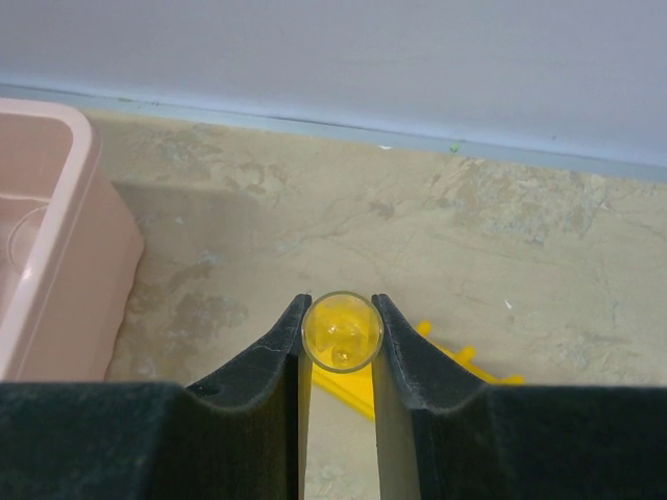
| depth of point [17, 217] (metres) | 0.395 |
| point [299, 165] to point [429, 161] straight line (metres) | 0.123 |
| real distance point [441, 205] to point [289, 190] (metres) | 0.140 |
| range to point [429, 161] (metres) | 0.429 |
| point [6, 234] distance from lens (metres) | 0.402 |
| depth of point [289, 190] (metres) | 0.420 |
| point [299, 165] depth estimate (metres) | 0.430 |
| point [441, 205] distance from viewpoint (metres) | 0.411 |
